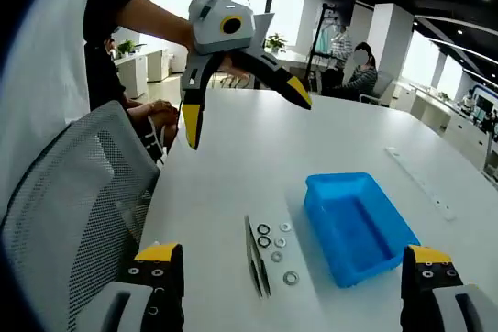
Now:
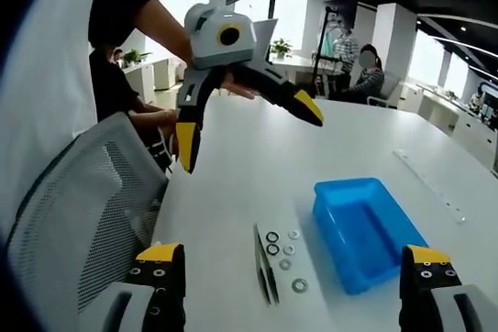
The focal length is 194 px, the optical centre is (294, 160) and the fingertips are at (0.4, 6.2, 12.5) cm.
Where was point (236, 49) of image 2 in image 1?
[236, 37]
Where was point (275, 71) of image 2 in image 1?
[270, 57]
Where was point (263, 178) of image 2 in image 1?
[255, 171]
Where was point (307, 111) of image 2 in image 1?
[299, 97]
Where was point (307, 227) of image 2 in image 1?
[298, 220]
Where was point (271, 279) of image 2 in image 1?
[262, 271]
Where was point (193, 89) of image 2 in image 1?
[196, 73]
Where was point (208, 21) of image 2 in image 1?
[212, 10]
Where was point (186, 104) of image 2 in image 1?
[190, 87]
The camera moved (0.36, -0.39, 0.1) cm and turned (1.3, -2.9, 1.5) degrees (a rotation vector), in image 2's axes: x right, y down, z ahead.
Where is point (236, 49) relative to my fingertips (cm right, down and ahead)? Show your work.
Match in image 1: (236, 37)
Lens distortion: too large to triangulate
Depth by eye ≈ 19.3 cm
Right of the camera ≈ -6.8 cm
Down from the camera ≈ -12.9 cm
From the fingertips = (right, down, depth) - fingertips = (-6.8, -12.9, 19.3) - (0.4, 6.2, 12.5) = (-7.2, -19.1, 6.8) cm
Between the fingers? no
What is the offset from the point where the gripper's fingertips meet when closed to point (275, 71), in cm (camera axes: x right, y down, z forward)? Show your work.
Match in image 1: (270, 57)
Lens distortion: too large to triangulate
Depth by eye ≈ 22.9 cm
Right of the camera ≈ -2.4 cm
Down from the camera ≈ -11.5 cm
From the fingertips = (right, down, depth) - fingertips = (-2.4, -11.5, 22.9) - (0.4, 6.2, 12.5) = (-2.8, -17.7, 10.4) cm
Between the fingers? no
